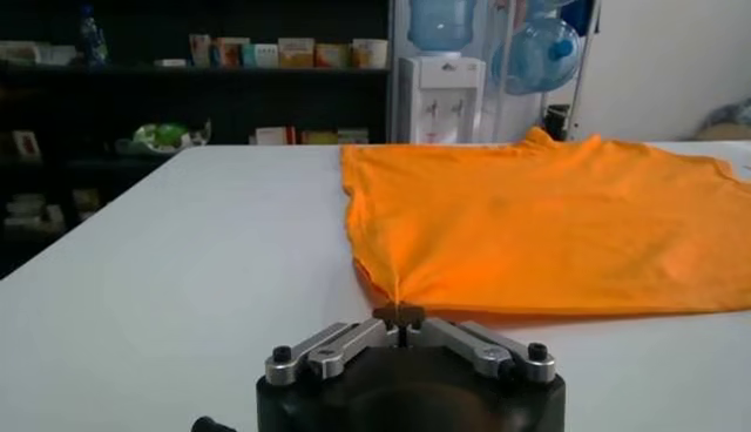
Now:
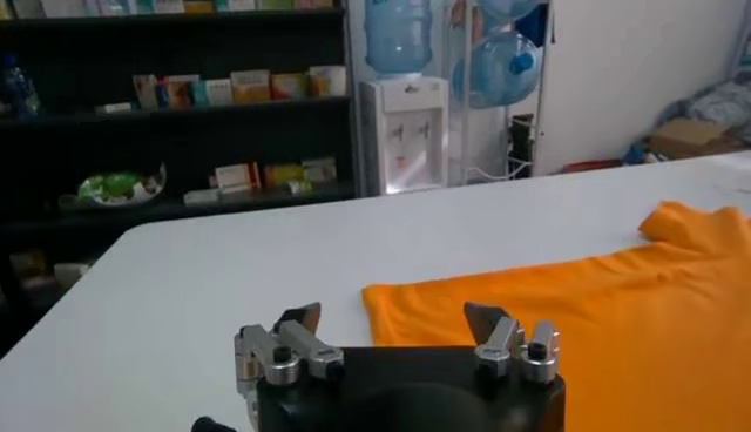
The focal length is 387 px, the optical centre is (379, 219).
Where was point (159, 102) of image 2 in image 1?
[211, 61]
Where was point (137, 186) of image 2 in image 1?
[185, 136]
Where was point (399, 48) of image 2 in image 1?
[441, 26]
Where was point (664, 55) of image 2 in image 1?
[718, 56]
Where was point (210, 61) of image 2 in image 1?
[260, 27]
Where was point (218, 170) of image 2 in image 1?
[258, 131]
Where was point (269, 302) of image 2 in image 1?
[298, 203]
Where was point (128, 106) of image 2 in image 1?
[183, 62]
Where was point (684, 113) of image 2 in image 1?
[732, 118]
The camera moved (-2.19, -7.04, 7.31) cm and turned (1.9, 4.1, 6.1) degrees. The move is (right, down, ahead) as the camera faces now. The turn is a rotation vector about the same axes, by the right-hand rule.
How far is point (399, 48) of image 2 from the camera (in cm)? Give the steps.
Same point in image 1: (441, 26)
Lens distortion: small
Without the rotation = (441, 26) rotated by (-1.9, -4.1, -6.1) degrees = (393, 39)
Parallax in y = 39 - 48 = -9 px, too small to triangulate
Estimated depth: about 147.5 cm
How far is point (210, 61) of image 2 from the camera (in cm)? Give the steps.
Same point in image 1: (260, 27)
Lens distortion: small
Without the rotation = (260, 27) rotated by (-1.9, -4.1, -6.1) degrees = (212, 53)
Parallax in y = 53 - 61 = -8 px, too small to triangulate
Estimated depth: about 160.6 cm
